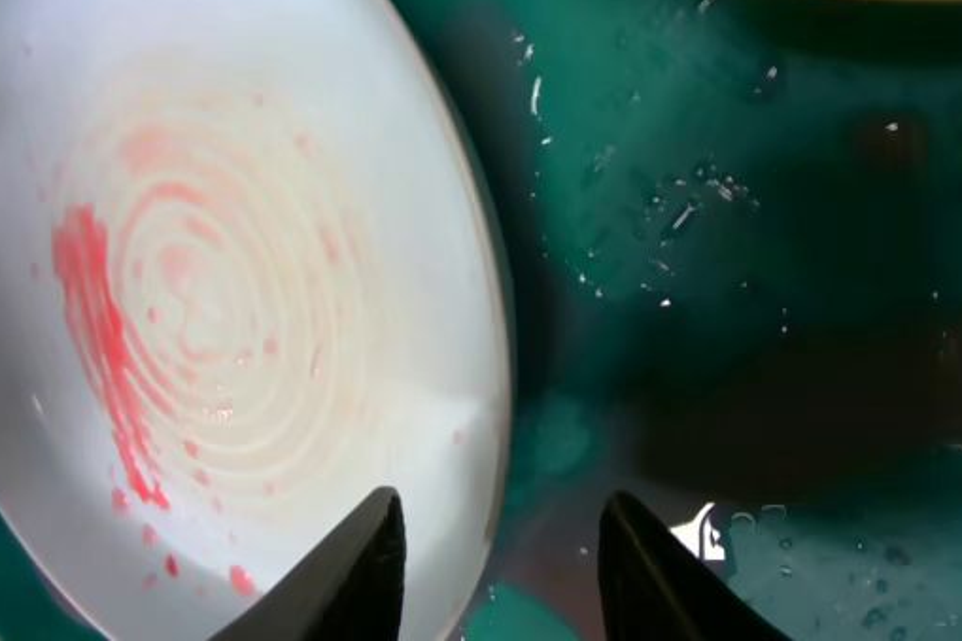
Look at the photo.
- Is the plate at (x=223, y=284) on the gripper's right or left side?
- Left
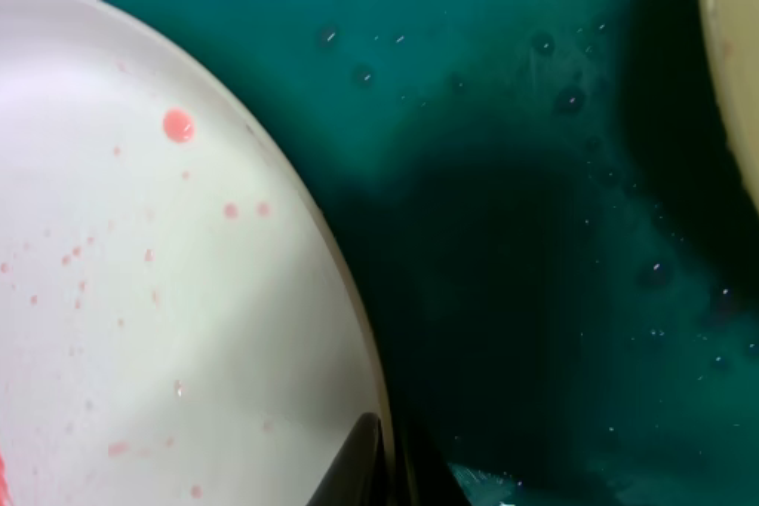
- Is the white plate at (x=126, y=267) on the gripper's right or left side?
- Left
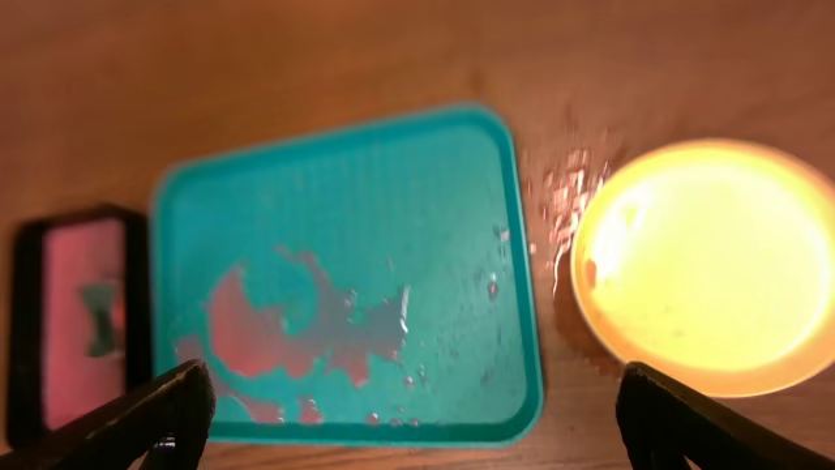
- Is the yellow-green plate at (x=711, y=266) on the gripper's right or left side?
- Right
